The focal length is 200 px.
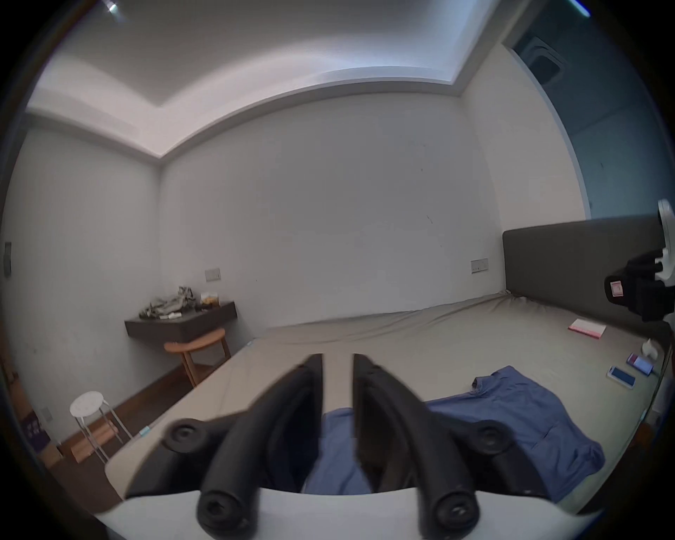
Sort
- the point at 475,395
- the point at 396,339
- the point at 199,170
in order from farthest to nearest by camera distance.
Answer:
the point at 199,170
the point at 396,339
the point at 475,395

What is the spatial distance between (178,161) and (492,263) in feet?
10.544

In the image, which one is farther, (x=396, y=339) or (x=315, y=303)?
(x=315, y=303)

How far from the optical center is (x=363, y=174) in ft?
4.452

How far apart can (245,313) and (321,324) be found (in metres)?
0.663

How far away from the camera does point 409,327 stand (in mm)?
1103

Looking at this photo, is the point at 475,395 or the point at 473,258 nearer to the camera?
the point at 475,395

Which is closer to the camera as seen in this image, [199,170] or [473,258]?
[473,258]

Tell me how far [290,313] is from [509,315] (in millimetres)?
1514

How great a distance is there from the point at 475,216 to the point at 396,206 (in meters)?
0.668

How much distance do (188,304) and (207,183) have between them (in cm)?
109.7

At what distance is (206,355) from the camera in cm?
157.2

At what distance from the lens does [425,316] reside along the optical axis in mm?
1214

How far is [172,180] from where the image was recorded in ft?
5.002

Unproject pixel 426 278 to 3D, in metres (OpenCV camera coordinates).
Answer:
(0.648, 0.054, 1.370)

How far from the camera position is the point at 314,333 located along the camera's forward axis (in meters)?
1.260

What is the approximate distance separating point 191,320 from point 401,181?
5.671ft

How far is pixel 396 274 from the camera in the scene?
1.390 m

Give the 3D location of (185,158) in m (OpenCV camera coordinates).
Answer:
(-1.617, -1.193, 1.493)

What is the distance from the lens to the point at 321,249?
4.686ft

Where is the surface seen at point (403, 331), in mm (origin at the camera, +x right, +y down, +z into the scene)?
(371, 346, 1063)

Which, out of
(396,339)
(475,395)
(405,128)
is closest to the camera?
(475,395)

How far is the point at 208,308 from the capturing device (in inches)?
50.30
